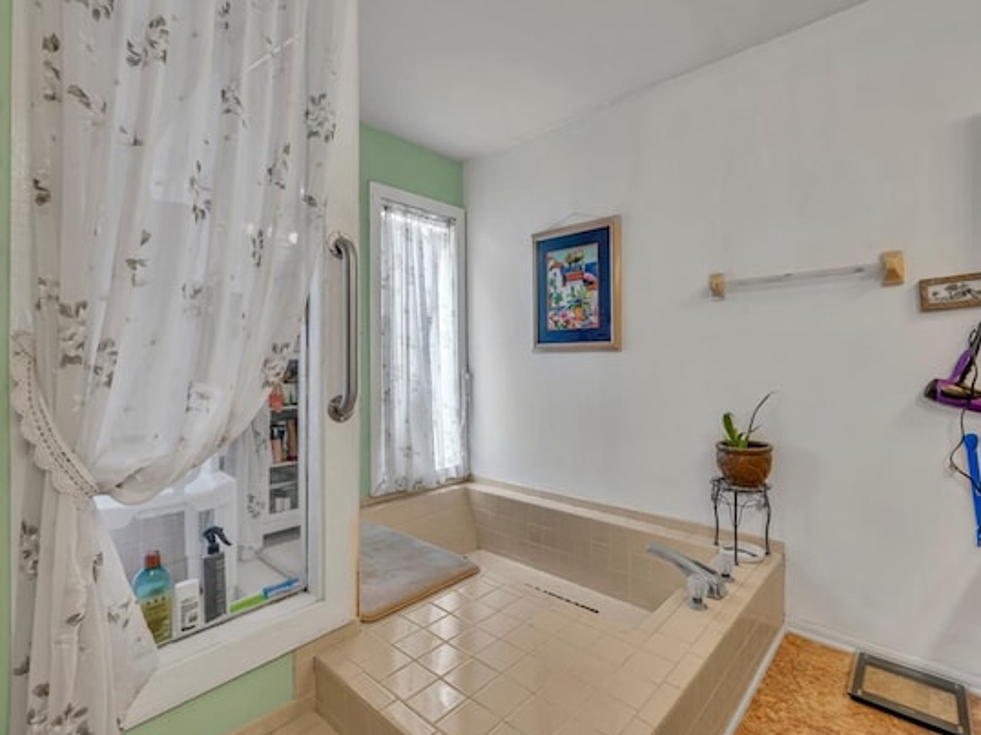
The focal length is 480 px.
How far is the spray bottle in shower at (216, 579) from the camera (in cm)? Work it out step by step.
Edges: (216, 525), (214, 620)
True size ≈ 21.4 cm
Apparent size = sqrt((216 - 214)^2 + (620 - 525)^2) = 95 px
Distance from the camera = focal length * true size / apparent size = 480 * 21.4 / 95 = 108.1 cm
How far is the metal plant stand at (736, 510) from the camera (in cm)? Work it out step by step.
Edges: (737, 485), (737, 564)
True size ≈ 29.2 cm
Apparent size = 564 - 485 = 79 px
Distance from the camera = focal length * true size / apparent size = 480 * 29.2 / 79 = 177.4 cm
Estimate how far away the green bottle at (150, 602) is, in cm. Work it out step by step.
Edges: (152, 550), (158, 644)
True size ≈ 19.0 cm
Apparent size = sqrt((158 - 152)^2 + (644 - 550)^2) = 94 px
Distance from the camera = focal length * true size / apparent size = 480 * 19.0 / 94 = 97.0 cm
